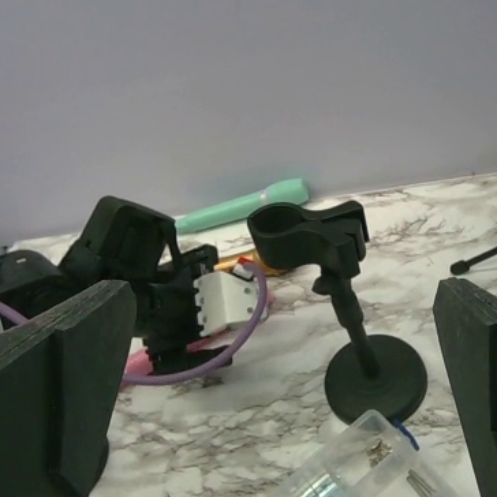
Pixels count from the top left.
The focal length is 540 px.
Compared with the fingertips, the round-based stand at (393, 392) sits off to the side by 3.8 inches to the right.
The round-based stand at (393, 392) has a depth from the camera of 21.6 inches.
